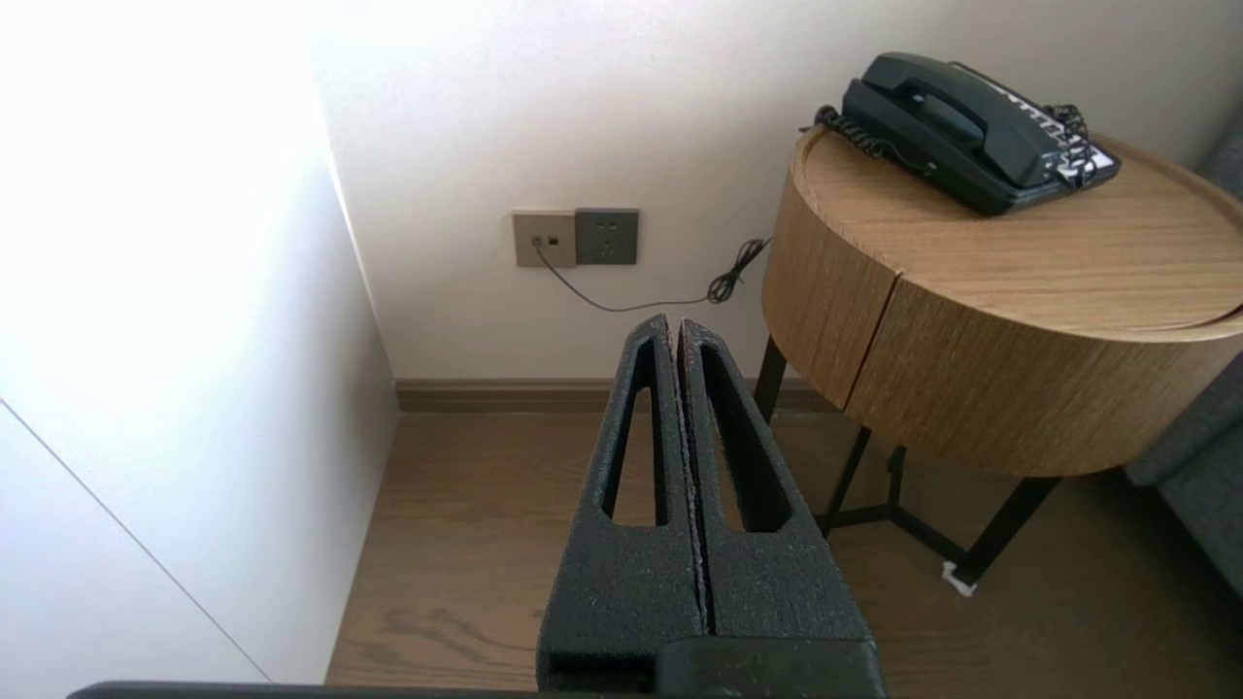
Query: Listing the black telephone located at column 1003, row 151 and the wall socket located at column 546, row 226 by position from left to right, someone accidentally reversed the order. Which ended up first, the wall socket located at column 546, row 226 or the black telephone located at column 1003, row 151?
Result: the black telephone
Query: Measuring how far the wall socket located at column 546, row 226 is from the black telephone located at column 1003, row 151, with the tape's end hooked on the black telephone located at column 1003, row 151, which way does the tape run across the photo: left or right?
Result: left
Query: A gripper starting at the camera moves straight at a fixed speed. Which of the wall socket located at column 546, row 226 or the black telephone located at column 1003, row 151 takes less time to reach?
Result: the black telephone
